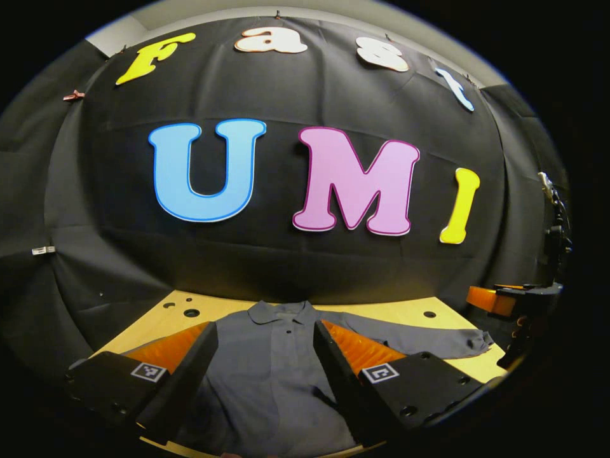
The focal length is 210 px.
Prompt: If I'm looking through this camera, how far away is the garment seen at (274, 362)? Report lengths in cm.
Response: about 35.3 cm

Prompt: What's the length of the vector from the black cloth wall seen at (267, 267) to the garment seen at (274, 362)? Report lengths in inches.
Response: about 12.5 in

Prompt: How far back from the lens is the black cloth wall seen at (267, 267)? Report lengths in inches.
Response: about 23.3 in

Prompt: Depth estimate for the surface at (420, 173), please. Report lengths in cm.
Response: about 51.6 cm

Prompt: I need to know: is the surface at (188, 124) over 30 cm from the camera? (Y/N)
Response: Y

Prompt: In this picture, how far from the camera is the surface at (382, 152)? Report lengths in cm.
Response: about 49.3 cm

